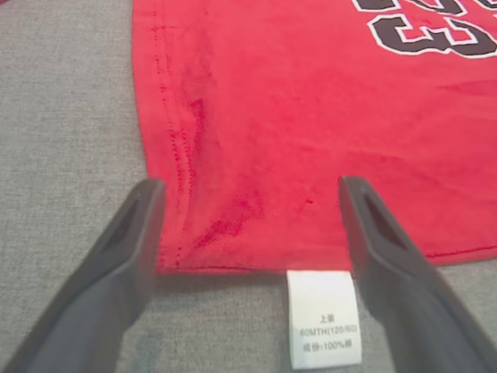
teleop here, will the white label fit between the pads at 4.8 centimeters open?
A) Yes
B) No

A) Yes

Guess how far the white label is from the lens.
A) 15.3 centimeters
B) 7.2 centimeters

A) 15.3 centimeters

